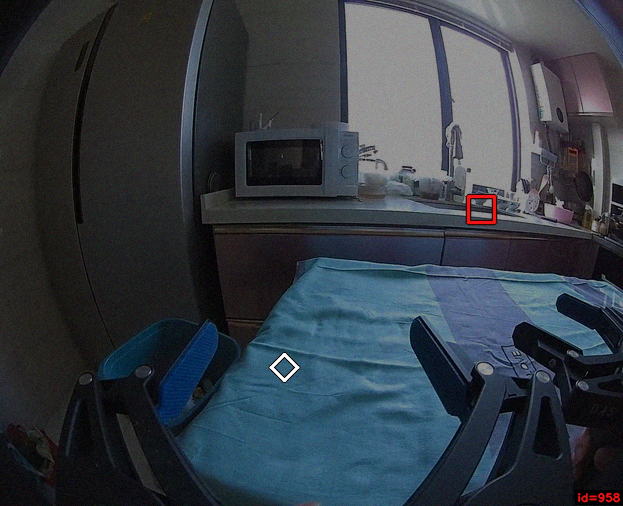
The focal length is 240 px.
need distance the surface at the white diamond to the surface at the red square They're about 1379 mm apart.
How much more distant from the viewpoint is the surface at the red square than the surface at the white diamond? by 896 mm
